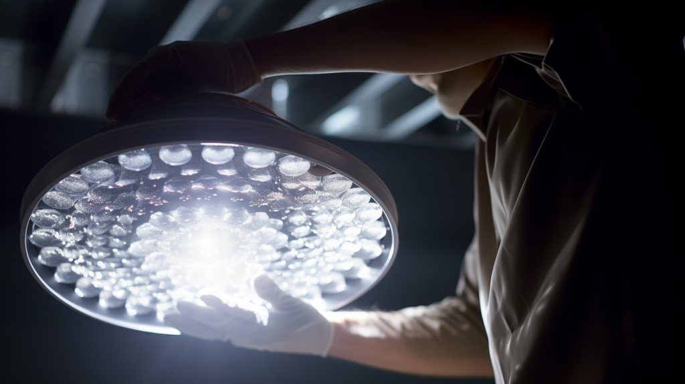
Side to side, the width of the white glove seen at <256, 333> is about 8 centimeters.
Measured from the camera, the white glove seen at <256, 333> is 68 centimeters away.
